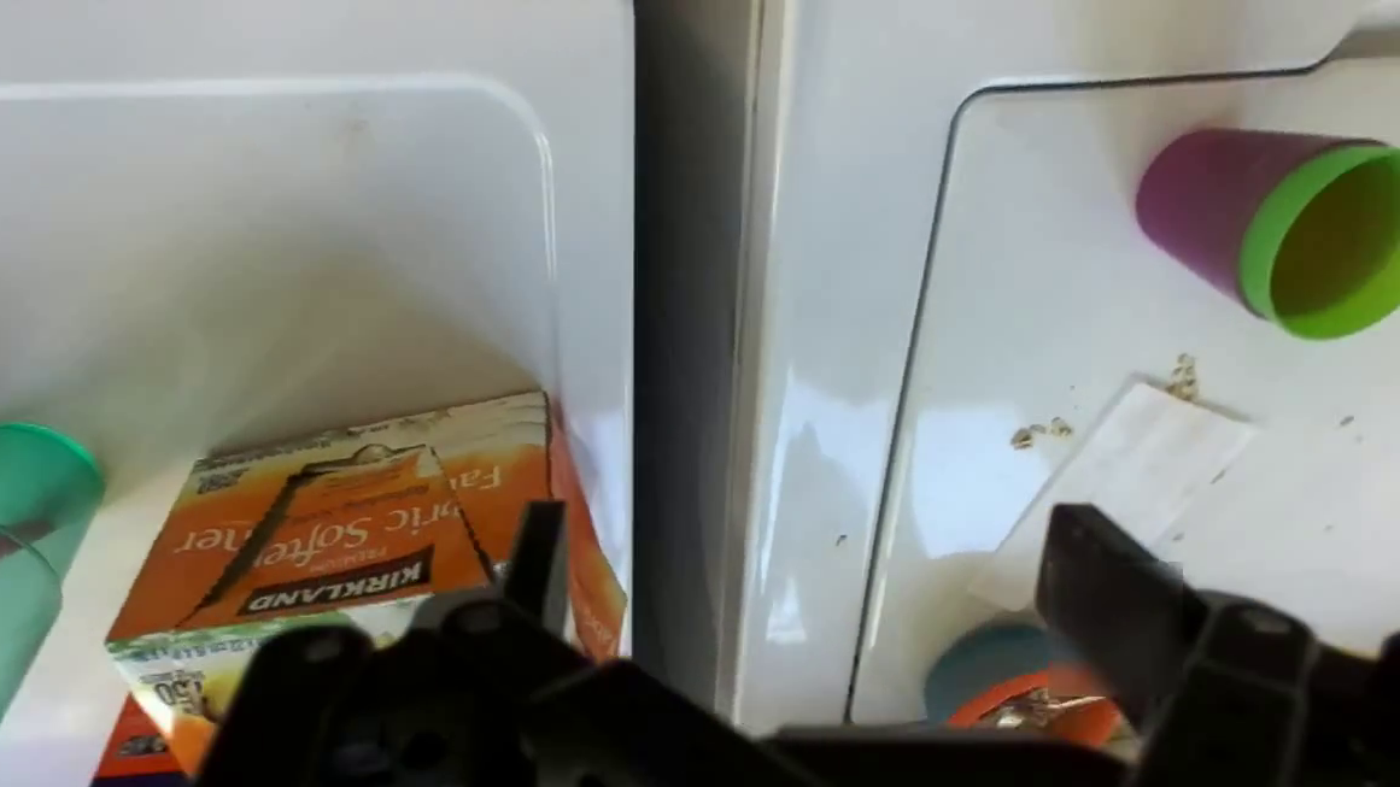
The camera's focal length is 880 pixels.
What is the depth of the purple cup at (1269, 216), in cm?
37.9
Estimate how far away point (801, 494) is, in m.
0.51
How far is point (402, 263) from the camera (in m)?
0.40
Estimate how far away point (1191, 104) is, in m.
0.42
